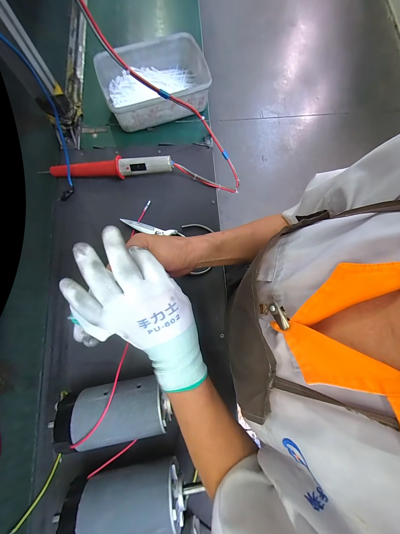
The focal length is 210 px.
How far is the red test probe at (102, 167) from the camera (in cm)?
43.8
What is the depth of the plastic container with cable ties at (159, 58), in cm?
47.0
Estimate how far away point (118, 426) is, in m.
0.290
